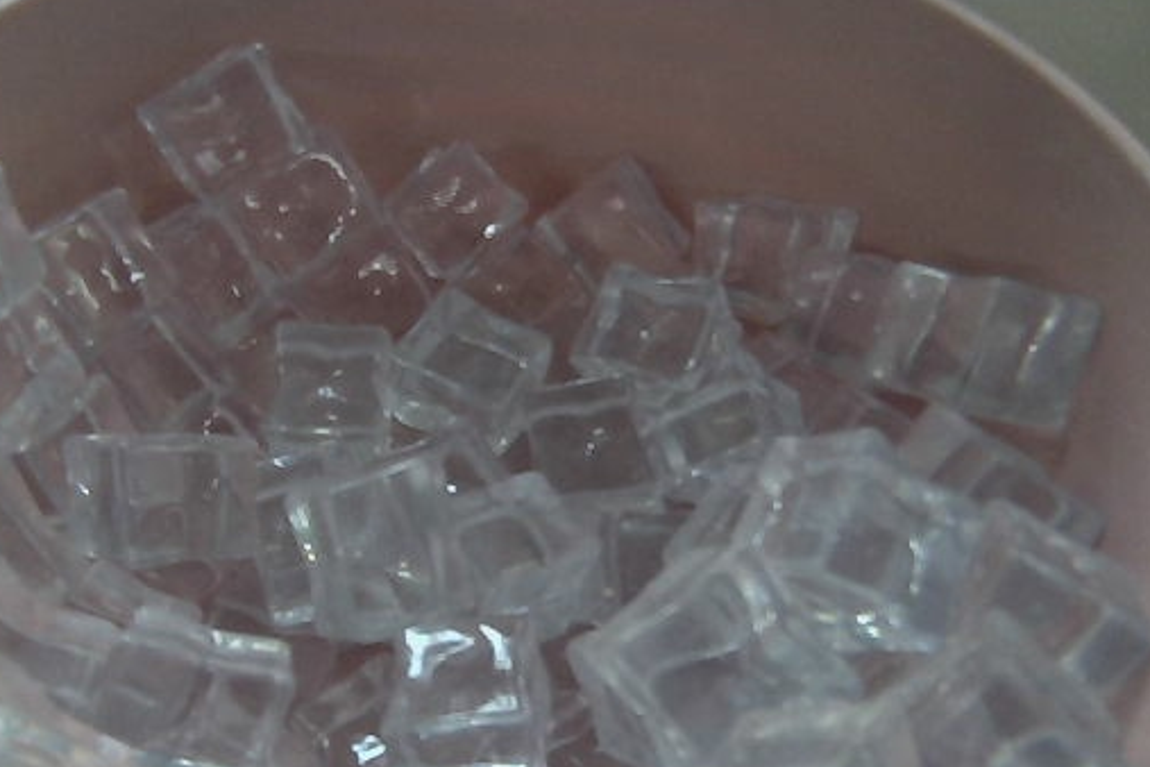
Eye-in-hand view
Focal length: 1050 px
**Jaw opening for the ice at column 452, row 205?
Options: 11 mm | 25 mm**
25 mm

